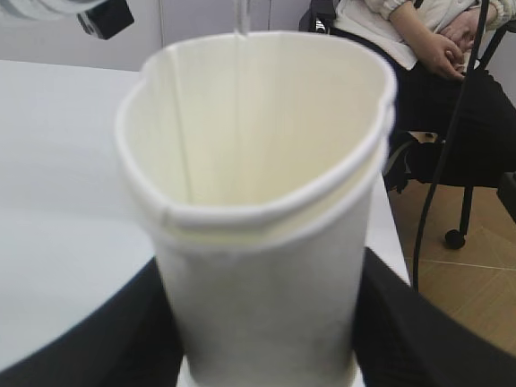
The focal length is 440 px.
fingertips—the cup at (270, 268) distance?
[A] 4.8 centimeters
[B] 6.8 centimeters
A
